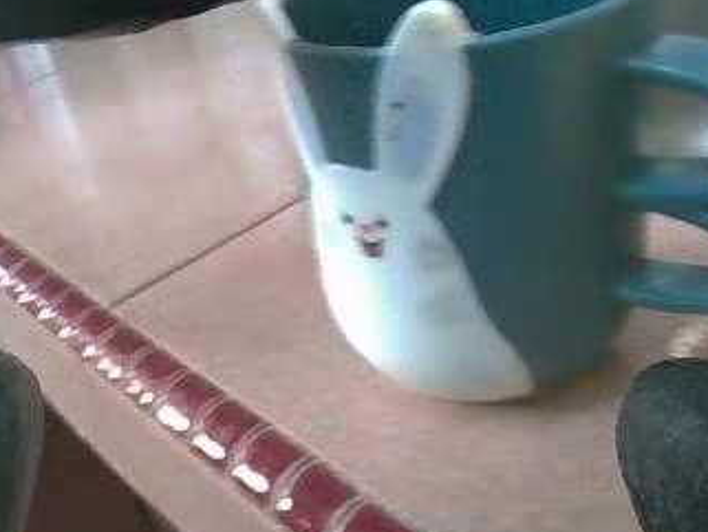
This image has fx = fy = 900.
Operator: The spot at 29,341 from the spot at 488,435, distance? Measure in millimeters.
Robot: Approx. 197 mm.
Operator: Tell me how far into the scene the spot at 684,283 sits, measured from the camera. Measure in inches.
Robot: Approx. 7.2 in.
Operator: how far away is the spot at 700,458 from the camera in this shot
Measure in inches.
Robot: Approx. 3.3 in.
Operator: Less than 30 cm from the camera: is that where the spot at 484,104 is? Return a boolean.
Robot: True
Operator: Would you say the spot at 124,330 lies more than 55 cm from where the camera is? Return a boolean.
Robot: False
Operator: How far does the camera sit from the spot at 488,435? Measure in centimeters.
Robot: Approx. 21.0 cm.
